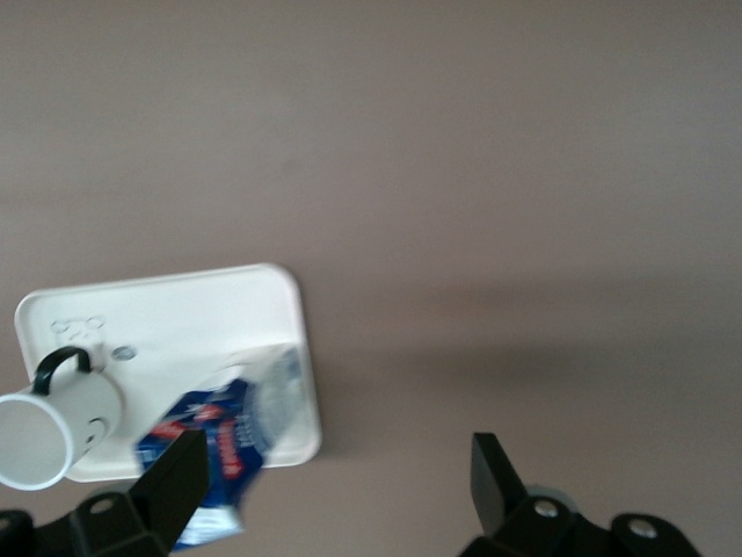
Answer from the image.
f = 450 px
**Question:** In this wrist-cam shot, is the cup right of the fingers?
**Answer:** no

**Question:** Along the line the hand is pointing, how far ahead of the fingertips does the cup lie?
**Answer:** About 10.6 in.

